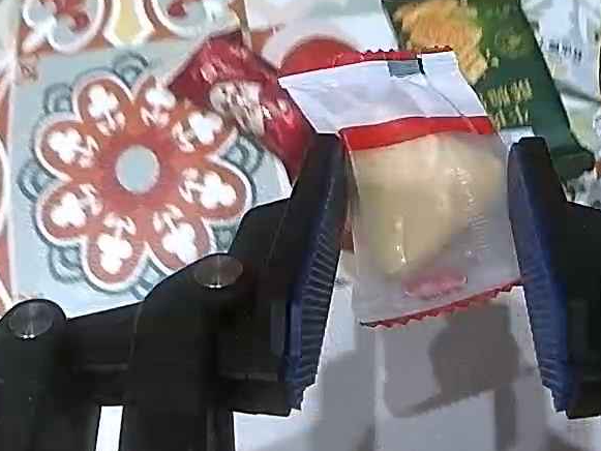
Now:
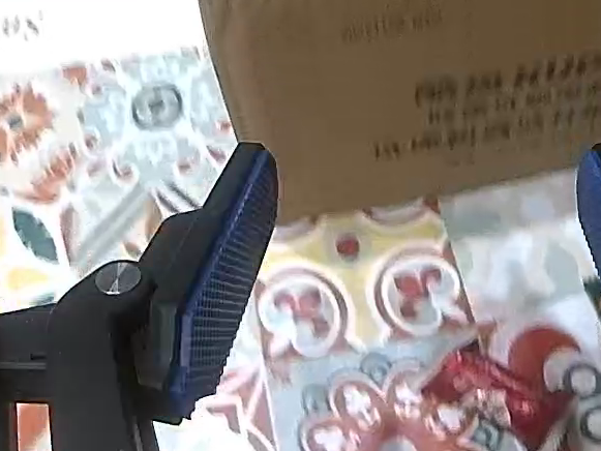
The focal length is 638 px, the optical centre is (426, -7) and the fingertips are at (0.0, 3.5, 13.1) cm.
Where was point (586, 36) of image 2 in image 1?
out of view
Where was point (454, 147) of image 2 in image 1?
out of view
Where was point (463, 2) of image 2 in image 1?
out of view
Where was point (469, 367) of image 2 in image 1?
[222, 54]
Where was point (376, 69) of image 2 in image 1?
out of view
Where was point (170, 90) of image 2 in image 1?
out of view
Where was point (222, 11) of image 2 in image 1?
out of view
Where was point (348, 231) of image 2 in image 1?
out of view
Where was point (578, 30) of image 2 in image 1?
out of view
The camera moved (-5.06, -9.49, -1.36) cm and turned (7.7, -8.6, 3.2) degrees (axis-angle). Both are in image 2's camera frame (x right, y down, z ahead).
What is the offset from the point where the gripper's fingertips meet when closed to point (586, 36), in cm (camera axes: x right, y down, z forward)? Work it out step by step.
In image 1: out of view, so can't triangulate
Depth by eye ≈ 22.8 cm
Right of the camera ≈ 5.9 cm
Down from the camera ≈ 1.6 cm
From the fingertips = (right, down, depth) - fingertips = (5.9, 1.6, 22.8) - (0.0, 3.5, 13.1) = (5.9, -1.9, 9.7) cm
Between the fingers? no
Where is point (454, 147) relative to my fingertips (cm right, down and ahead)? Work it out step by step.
In image 1: out of view, so can't triangulate
Depth by eye ≈ 26.0 cm
Right of the camera = (x - centre x) × depth / focal length = (454 - 426) × 26.0 / 638 = 1.1 cm
Down from the camera = (y - centre y) × depth / focal length = (147 - (-7)) × 26.0 / 638 = 6.3 cm
From the fingertips = (right, down, depth) - fingertips = (1.1, 6.3, 26.0) - (0.0, 3.5, 13.1) = (1.1, 2.8, 12.9) cm
Between the fingers? no
